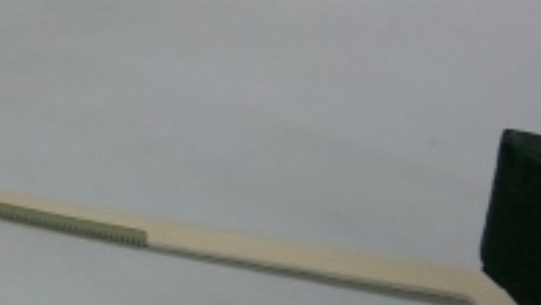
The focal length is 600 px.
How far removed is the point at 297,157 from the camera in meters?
0.278

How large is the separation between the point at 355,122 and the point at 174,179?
0.300 ft

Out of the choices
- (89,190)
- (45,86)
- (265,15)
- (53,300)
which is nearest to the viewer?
(53,300)

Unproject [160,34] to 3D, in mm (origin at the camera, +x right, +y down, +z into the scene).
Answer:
(-68, -72, 358)

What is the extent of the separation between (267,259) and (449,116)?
11.9 centimetres

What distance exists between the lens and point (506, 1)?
1.206 feet

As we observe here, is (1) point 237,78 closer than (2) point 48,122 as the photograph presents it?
No

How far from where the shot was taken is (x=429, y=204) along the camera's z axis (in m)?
0.256

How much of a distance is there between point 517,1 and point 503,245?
308mm

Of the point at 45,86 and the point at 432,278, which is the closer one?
the point at 432,278

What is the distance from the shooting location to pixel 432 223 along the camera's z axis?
24.9cm

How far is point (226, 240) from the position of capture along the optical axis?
9.48 inches

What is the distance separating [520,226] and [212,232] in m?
0.163

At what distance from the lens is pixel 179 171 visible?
0.272m

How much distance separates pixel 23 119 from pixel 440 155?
0.678 feet

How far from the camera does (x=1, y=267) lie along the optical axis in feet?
0.766

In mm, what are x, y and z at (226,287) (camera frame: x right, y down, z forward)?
(-17, 50, 228)

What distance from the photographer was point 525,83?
1.022 feet

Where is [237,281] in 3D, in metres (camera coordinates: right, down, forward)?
(-0.013, 0.049, 0.229)

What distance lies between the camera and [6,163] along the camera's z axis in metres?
0.278

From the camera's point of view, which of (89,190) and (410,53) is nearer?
(89,190)

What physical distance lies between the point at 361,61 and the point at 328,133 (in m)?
0.062

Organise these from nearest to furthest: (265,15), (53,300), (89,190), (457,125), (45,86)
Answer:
(53,300)
(89,190)
(457,125)
(45,86)
(265,15)
